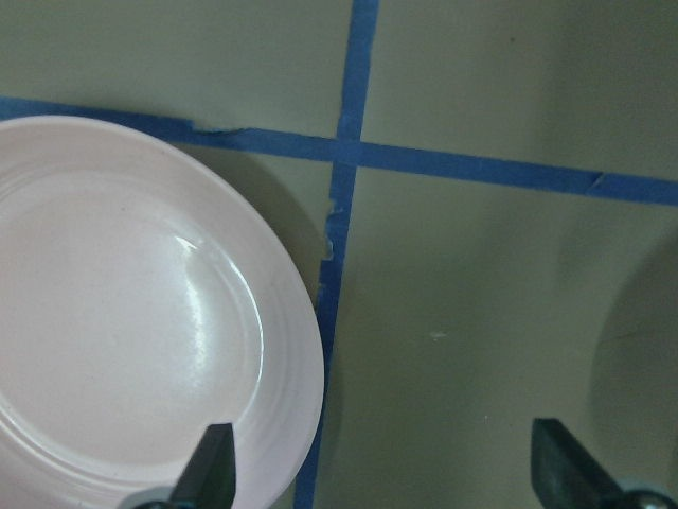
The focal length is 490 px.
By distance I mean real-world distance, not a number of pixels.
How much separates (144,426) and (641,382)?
0.233 m

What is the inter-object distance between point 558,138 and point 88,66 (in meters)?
0.190

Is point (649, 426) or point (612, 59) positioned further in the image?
point (649, 426)

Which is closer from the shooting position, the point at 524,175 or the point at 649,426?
the point at 524,175

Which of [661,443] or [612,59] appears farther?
[661,443]

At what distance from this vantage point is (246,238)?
209mm

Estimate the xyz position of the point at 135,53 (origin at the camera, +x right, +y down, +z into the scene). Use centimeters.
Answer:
(-8.3, -8.1, 19.6)

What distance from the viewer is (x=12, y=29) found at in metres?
0.198

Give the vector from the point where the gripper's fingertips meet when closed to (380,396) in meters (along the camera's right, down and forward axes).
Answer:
(0.006, 0.007, 0.068)

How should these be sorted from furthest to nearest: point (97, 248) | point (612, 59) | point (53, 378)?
point (53, 378) → point (97, 248) → point (612, 59)

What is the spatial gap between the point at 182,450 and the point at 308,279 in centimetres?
11.1

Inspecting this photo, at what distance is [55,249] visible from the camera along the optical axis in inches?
8.70

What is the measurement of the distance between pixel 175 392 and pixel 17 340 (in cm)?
8.0

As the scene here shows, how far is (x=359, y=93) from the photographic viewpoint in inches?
7.62

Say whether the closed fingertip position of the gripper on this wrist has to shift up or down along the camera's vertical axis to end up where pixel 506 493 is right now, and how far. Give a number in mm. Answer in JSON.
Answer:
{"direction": "down", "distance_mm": 57}

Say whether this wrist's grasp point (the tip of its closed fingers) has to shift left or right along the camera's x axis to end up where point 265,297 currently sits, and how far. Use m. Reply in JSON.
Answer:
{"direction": "left", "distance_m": 0.047}

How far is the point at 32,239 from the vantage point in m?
0.221

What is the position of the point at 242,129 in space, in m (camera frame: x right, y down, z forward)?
(-0.041, -0.052, 0.201)

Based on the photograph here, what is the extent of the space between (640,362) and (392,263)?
0.382 ft

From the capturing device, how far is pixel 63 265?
0.222 metres

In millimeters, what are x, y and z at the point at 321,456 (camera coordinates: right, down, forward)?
(-10, 98, 241)

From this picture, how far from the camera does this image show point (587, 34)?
7.14 inches

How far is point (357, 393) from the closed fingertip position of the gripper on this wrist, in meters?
0.070

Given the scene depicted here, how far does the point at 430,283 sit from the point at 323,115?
8.4cm

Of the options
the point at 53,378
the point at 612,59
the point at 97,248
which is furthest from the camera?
the point at 53,378

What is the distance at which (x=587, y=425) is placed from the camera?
22.4cm

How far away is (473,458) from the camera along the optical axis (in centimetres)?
23.3
